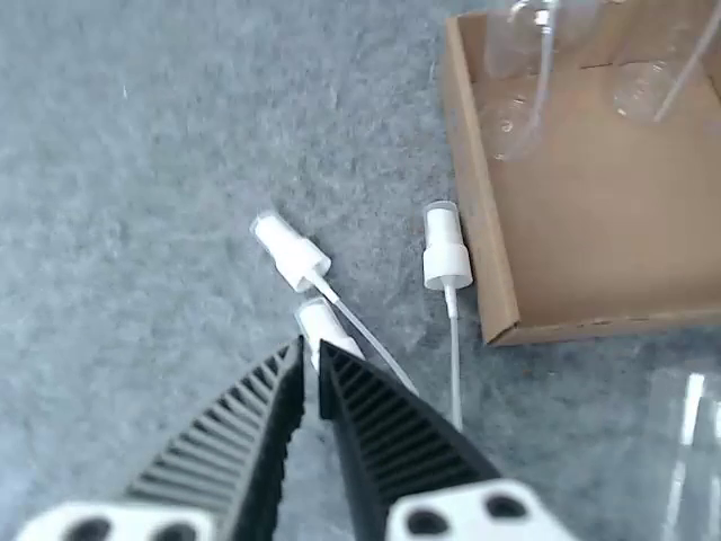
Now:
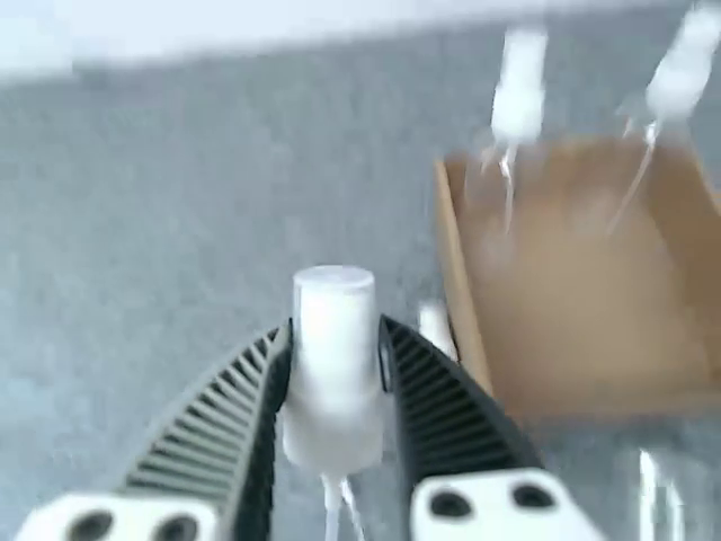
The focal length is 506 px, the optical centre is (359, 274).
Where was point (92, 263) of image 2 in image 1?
[41, 173]
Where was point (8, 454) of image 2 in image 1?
out of view
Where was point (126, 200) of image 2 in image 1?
[72, 97]
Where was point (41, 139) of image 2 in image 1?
out of view
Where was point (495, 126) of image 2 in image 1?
out of view
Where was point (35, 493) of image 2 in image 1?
[3, 429]
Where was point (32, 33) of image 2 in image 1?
out of view
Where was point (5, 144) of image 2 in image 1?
out of view
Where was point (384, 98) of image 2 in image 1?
out of view
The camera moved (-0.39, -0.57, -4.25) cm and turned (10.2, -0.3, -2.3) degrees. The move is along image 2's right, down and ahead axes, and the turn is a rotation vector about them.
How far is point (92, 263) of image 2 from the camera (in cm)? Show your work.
Same point in image 1: (41, 173)
Lens distortion: small
Corrected for the turn = (41, 173) rotated by (-10.2, 0.3, 2.3) degrees = (54, 252)
Parallax in x = 54 − 92 = -38 px
Pixels from centre = 54 − 359 = -305 px
Depth = (focal length × move right − pixels from centre × move ahead) ÷ parallax = (506 × (-0.39) − (-305) × (-4.25)) ÷ (-38) = (-197.34 − 1296.25) ÷ (-38) = -1493.59 ÷ (-38) = 39.3 cm
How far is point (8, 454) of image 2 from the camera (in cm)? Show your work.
Same point in image 1: out of view, so can't triangulate
Depth ≈ 31.4 cm
